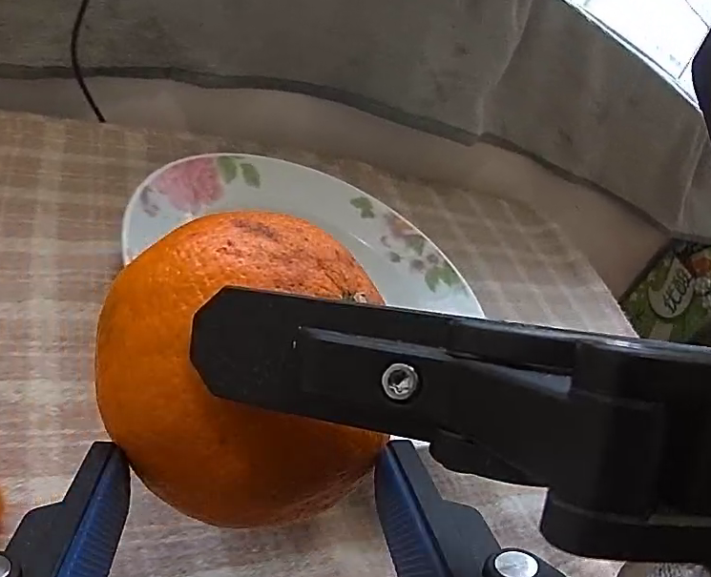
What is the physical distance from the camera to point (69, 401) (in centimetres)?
18.7

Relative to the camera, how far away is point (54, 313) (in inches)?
8.30

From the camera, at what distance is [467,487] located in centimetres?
24.9

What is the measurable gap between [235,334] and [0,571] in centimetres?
5.3

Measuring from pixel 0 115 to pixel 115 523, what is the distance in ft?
0.94

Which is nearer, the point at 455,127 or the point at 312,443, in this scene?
the point at 312,443

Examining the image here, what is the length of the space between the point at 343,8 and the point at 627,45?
1.020 feet

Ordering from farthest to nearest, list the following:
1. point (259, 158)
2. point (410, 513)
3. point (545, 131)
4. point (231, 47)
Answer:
point (545, 131)
point (231, 47)
point (259, 158)
point (410, 513)

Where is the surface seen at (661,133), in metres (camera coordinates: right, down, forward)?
(0.359, -0.175, 0.595)

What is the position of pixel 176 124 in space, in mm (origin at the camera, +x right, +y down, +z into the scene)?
(-120, -113, 376)

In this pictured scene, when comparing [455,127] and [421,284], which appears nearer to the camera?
[421,284]

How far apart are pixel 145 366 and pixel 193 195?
0.591 feet

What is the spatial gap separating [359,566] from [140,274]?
0.456 ft

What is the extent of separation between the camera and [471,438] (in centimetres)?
6.9

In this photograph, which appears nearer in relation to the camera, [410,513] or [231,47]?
[410,513]

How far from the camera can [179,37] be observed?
13.21 inches

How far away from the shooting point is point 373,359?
0.08 meters

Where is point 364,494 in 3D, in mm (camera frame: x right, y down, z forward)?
(5, 80, 219)

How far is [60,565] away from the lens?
0.236 ft

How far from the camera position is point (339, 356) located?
8.1cm

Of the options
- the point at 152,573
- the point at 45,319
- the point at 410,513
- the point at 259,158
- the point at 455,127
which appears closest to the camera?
the point at 410,513

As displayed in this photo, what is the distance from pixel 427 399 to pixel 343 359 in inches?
0.53

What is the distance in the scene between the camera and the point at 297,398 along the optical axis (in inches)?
3.39
